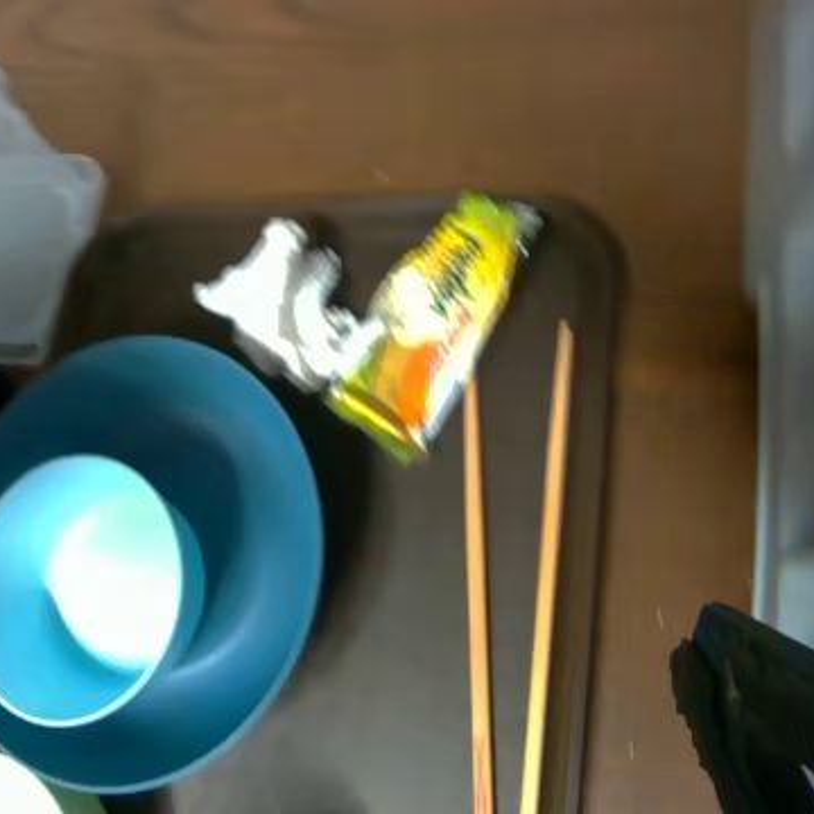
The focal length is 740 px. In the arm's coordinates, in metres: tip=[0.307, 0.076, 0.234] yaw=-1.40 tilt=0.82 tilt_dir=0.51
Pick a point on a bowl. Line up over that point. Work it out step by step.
Bowl: at (82, 589)
Going straight down, the gripper lands at: (503, 660)
Error right in the image ≈ -0.209 m
Error up in the image ≈ 0.033 m
Image right, in the arm's axes = (cos(yaw), sin(yaw)) = (cos(-1.40), sin(-1.40)) = (0.170, -0.985)
Image up, in the arm's axes = (-sin(yaw), cos(yaw)) = (0.985, 0.170)
Move = error right * image right + error up * image up = -0.209 * (0.170, -0.985) + 0.033 * (0.985, 0.170) = (-0.003, 0.211) m
Goal = tip + move = (0.307, 0.076) + (-0.003, 0.211) = (0.304, 0.287) m
Distance to move = sqrt((-0.003)^2 + 0.211^2) = 0.211 m
Lined up before moving (within 0.02 m)? 0.211 >= 0.02, so no
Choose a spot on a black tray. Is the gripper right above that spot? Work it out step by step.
Black tray: at (353, 749)
Going straight down, the gripper lands at: (503, 660)
Error right in the image ≈ -0.066 m
Error up in the image ≈ -0.036 m
Image right, in the arm's axes = (cos(yaw), sin(yaw)) = (cos(-1.40), sin(-1.40)) = (0.170, -0.985)
Image up, in the arm's axes = (-sin(yaw), cos(yaw)) = (0.985, 0.170)
Move = error right * image right + error up * image up = -0.066 * (0.170, -0.985) + (-0.036) * (0.985, 0.170) = (-0.047, 0.059) m
Goal = tip + move = (0.307, 0.076) + (-0.047, 0.059) = (0.260, 0.135) m
Distance to move = sqrt((-0.047)^2 + 0.059^2) = 0.075 m
Lined up (within 0.02 m)? 0.075 >= 0.02, so no
